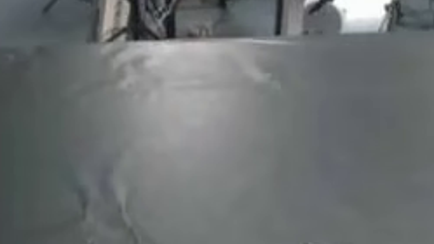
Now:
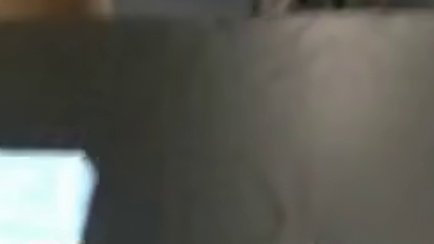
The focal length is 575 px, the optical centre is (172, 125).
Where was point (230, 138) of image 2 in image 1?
[44, 147]
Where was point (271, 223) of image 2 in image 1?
[78, 214]
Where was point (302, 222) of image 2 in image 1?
[105, 209]
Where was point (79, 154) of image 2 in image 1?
out of view
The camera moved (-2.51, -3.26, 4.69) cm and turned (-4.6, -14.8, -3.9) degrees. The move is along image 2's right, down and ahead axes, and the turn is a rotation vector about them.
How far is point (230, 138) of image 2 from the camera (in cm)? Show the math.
Match in image 1: (44, 147)
Lens distortion: small
With the camera's turn undone = (44, 147) rotated by (4.6, 14.8, 3.9) degrees = (195, 97)
Shift in y = 97 - 138 = -41 px
Pixels from centre = 97 - 125 = -28 px
Depth = (focal length * move down - pixels from centre * move ahead) / shift = (575 * (-3.26) - (-28) * 4.69) / (-41) = (-1874.5 - (-131.32)) / (-41) = -1743.18 / (-41) = 42.5 cm
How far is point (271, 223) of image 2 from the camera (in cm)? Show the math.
Match in image 1: (78, 214)
Lens distortion: small
With the camera's turn undone = (78, 214) rotated by (4.6, 14.8, 3.9) degrees = (223, 165)
Shift in y = 165 - 223 = -58 px
Pixels from centre = 165 - 125 = 40 px
Depth = (focal length * move down - pixels from centre * move ahead) / shift = (575 * (-3.26) - 40 * 4.69) / (-58) = (-1874.5 - 187.6) / (-58) = -2062.1 / (-58) = 35.6 cm
